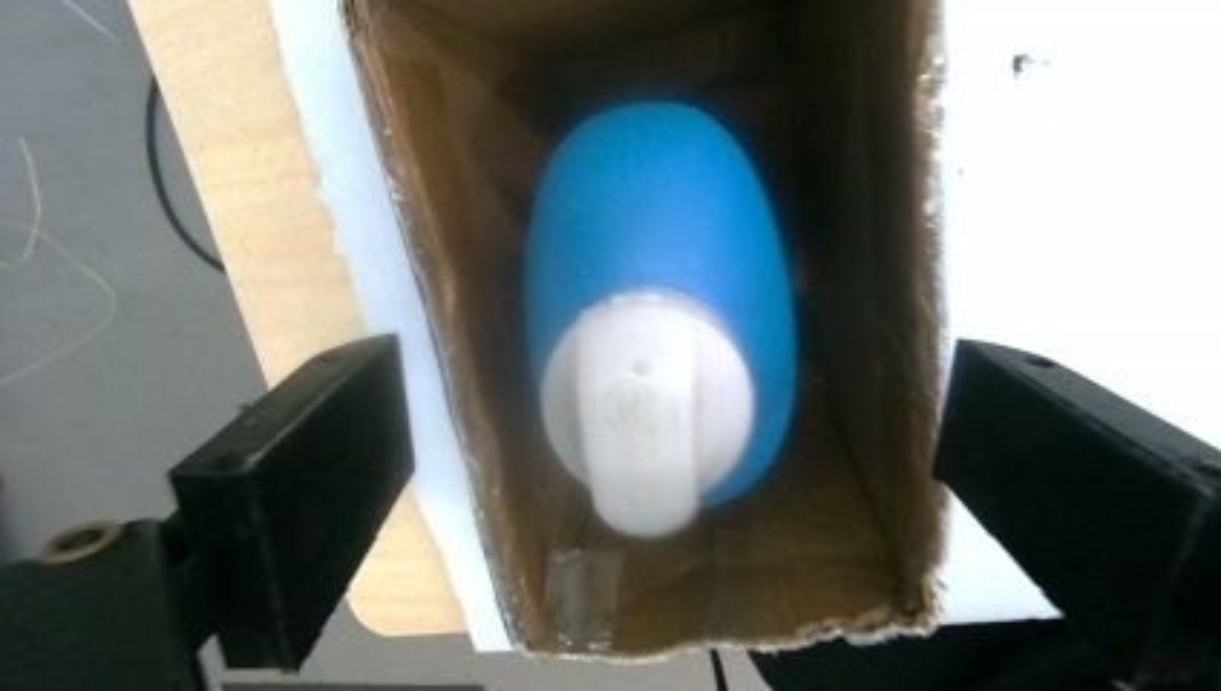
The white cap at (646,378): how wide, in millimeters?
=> 32 millimeters
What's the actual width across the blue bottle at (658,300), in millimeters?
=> 51 millimeters
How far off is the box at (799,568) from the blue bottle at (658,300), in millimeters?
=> 97 millimeters
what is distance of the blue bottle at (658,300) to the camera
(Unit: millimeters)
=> 94 millimeters
